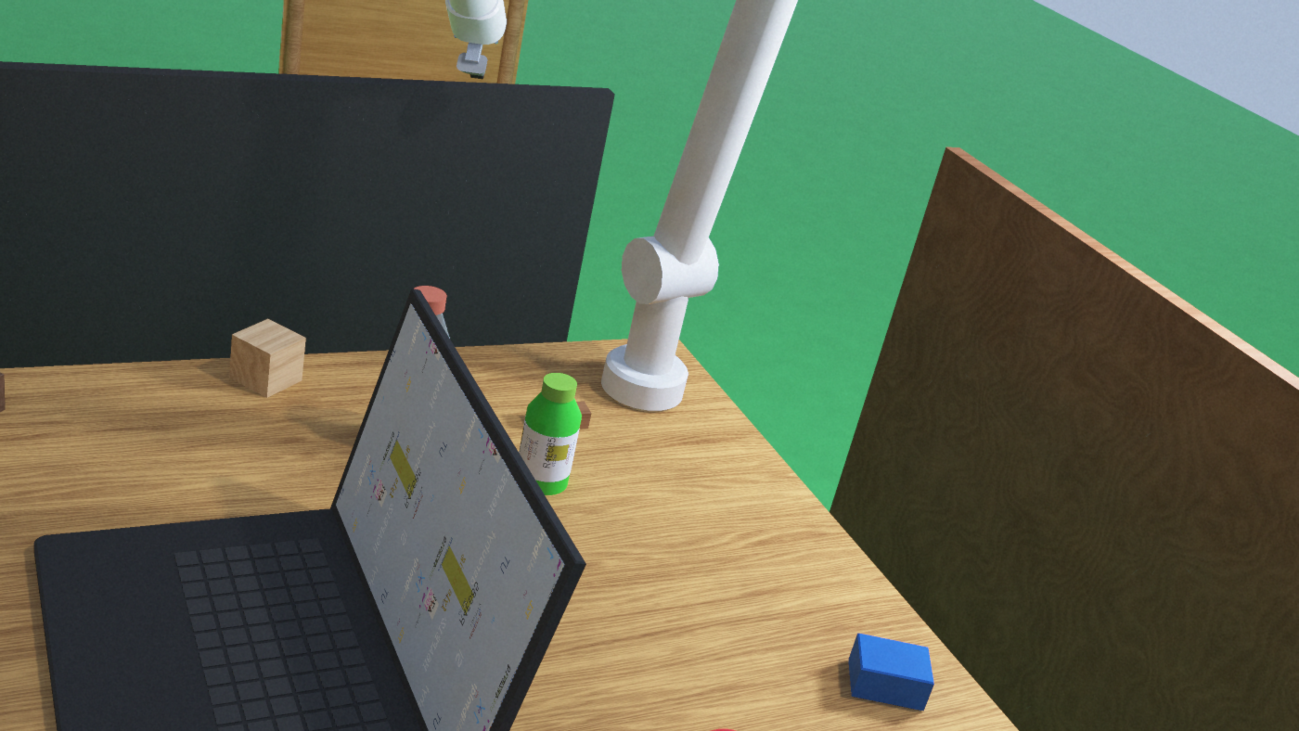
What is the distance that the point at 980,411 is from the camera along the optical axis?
1.598 meters

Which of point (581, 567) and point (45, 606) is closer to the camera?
point (581, 567)

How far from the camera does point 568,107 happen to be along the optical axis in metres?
1.704

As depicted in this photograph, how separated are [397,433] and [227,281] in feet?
2.135

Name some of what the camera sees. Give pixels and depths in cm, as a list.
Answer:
- laptop (331,590): 107.8 cm
- cube (267,357): 129.5 cm

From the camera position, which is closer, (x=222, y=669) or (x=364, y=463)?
(x=222, y=669)

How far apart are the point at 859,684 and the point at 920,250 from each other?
0.711 m

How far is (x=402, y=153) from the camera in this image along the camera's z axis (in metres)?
1.643

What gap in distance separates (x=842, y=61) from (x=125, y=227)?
13.585ft

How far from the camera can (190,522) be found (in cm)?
111.6

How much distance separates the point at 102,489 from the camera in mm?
1149

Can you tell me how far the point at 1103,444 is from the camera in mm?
1433

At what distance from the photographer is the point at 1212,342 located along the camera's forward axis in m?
1.306

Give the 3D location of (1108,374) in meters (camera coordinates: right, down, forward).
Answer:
(0.465, 0.009, 1.422)

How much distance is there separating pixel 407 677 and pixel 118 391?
459 millimetres

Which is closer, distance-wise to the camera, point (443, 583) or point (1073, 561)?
point (443, 583)

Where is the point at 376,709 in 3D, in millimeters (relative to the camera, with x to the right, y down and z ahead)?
(-191, 240, 979)

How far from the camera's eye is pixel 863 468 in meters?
1.804
